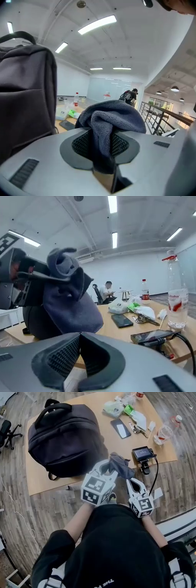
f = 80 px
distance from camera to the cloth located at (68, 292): 0.15 meters
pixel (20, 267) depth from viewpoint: 0.09 meters
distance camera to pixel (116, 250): 4.25 meters
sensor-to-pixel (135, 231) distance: 3.44 meters
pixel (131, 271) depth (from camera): 4.39 meters
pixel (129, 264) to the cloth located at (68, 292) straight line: 4.97 meters
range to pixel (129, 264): 4.39 meters
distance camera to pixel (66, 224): 2.11 meters
